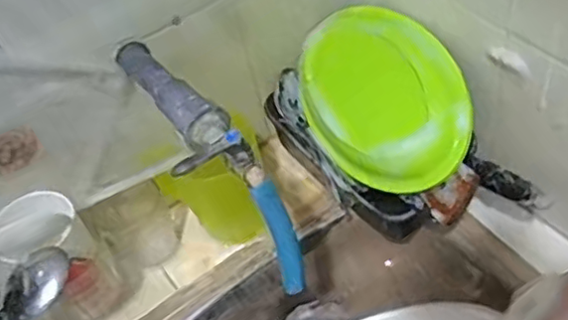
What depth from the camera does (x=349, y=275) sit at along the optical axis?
0.758m

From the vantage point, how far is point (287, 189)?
0.740 metres

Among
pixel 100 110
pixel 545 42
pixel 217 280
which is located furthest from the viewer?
pixel 217 280

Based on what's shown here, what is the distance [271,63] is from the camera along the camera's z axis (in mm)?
712

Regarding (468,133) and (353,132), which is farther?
(353,132)

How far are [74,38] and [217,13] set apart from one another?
142mm

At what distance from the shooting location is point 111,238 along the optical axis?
655mm

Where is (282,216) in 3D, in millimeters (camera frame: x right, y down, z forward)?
(0, 44, 488)

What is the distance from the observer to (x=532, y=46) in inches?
19.97

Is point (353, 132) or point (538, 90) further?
point (353, 132)

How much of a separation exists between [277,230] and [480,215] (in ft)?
0.928

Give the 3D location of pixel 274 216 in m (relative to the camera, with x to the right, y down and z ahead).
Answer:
(-0.006, 0.043, 0.486)

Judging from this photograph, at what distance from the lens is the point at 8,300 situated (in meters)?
0.522

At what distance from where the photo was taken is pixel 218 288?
0.681 metres

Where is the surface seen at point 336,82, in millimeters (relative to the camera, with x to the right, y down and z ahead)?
(54, -78, 626)

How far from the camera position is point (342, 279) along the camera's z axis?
2.487 ft

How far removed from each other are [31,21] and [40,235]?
17.5 centimetres

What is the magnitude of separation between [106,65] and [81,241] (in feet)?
0.563

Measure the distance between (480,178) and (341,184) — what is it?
0.146 metres

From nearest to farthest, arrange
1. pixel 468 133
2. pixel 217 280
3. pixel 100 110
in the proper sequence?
pixel 468 133
pixel 100 110
pixel 217 280

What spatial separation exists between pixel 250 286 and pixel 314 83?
0.233m

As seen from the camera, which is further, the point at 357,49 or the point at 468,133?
the point at 357,49

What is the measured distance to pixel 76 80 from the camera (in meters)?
0.580
